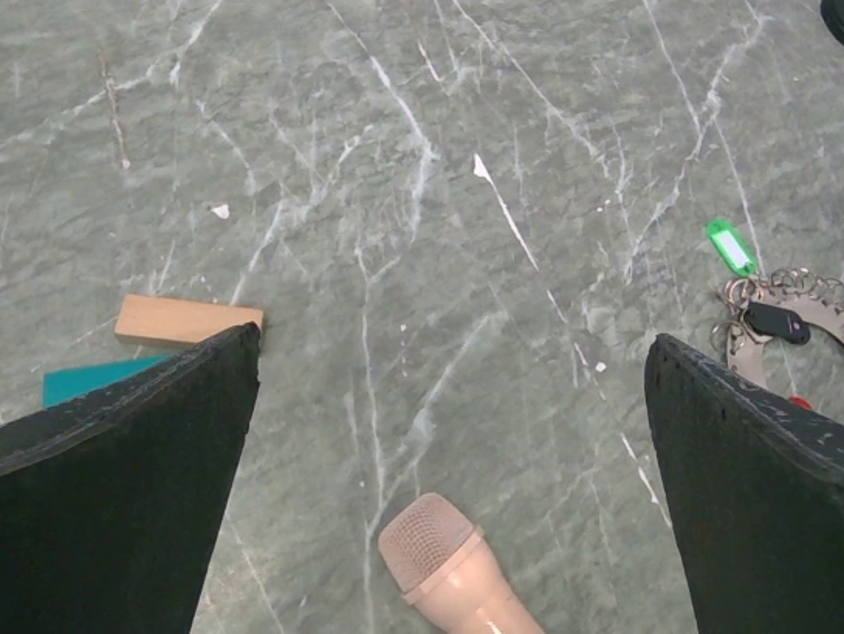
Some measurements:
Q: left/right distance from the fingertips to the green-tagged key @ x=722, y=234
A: 188 mm to the right.
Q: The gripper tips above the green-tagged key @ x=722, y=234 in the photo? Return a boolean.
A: False.
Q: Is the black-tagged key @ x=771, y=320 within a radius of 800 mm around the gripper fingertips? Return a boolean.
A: True
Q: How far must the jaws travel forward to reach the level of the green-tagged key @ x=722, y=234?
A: Approx. 257 mm.
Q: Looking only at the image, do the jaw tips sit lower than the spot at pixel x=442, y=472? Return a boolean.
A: False.
